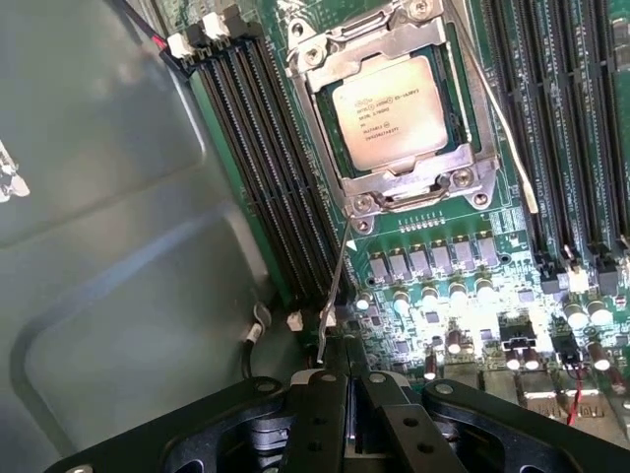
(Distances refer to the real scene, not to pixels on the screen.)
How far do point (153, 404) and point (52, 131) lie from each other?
10.4 cm

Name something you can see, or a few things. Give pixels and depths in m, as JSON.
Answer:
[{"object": "thin metal socket lever", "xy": [334, 296], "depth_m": 0.201}, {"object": "cpu", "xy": [388, 111], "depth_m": 0.166}, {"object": "metal load plate", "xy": [412, 182], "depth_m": 0.174}]

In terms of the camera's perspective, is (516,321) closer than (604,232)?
No

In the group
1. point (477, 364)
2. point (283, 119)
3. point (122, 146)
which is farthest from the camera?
point (477, 364)

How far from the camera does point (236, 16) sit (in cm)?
15.9

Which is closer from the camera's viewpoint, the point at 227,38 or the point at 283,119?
the point at 227,38

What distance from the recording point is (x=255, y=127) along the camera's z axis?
0.194 metres

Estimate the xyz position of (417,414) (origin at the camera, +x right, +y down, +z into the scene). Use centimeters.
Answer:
(2.3, 3.9, 8.6)

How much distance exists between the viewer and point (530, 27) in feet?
0.470

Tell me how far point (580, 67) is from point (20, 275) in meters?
0.202

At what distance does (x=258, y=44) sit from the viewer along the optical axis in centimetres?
17.3

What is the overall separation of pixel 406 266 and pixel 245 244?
0.296 feet

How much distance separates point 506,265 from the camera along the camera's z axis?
0.606ft

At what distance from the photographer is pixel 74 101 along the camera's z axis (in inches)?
5.45

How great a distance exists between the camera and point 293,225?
211mm

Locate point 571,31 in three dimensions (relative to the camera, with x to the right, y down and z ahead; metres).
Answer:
(0.094, -0.077, 0.140)

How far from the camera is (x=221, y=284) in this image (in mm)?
198

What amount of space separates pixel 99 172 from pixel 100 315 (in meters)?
0.052
